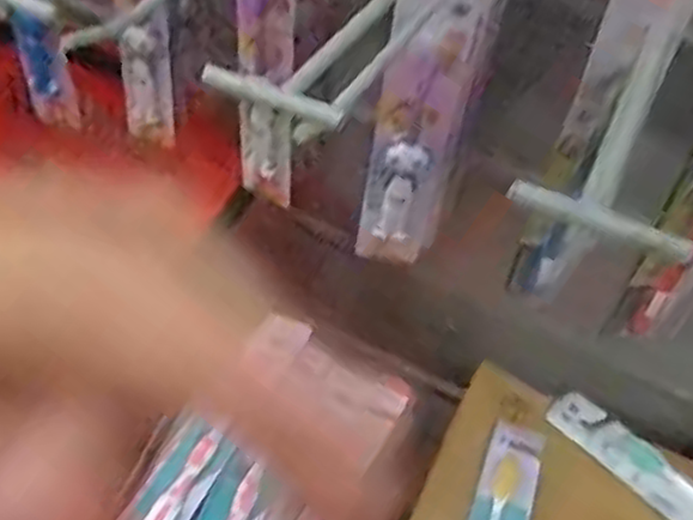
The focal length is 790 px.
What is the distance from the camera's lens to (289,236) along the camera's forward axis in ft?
2.108

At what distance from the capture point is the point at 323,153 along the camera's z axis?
614mm

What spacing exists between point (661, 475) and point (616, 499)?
50 millimetres

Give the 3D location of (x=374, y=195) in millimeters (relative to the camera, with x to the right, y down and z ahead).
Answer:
(15, -40, 496)

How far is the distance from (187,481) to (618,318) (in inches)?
11.25

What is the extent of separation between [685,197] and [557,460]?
238mm

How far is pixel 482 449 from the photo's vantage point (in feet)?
1.968

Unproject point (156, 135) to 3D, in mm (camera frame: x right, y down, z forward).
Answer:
(-149, -96, 595)

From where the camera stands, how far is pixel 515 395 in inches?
25.19

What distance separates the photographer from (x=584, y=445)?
60.8cm

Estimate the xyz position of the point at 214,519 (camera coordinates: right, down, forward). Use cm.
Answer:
(-8.3, 15.9, 48.6)

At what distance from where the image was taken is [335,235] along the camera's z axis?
65.5 centimetres

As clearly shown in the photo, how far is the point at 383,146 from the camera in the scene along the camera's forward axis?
464 millimetres

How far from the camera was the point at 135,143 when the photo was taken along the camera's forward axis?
593 mm

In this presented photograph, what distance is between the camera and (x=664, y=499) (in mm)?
590

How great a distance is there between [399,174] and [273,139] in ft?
0.320

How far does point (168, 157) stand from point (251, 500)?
0.876 feet

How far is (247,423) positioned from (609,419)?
0.943 feet
